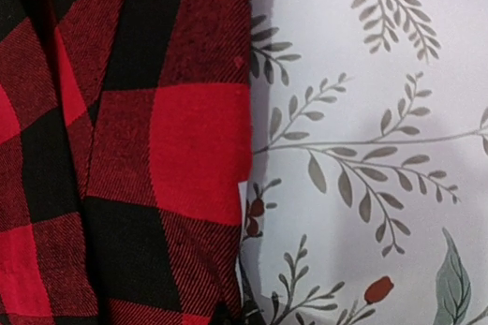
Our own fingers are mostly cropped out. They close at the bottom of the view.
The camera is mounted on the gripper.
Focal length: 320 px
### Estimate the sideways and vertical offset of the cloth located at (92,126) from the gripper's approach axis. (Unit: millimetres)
In the gripper frame, pointing the fingers straight at the cloth located at (92,126) calls for a shift of 50 millimetres to the left and 50 millimetres up.

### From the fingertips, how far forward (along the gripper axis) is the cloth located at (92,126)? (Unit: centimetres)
The remaining forward travel before the fingers are even with the cloth located at (92,126) is 3.6 centimetres.

